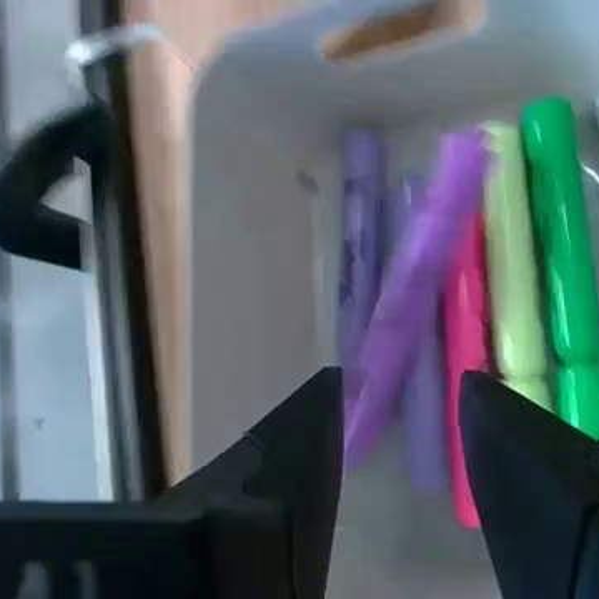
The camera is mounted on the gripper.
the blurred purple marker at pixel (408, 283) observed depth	19 centimetres
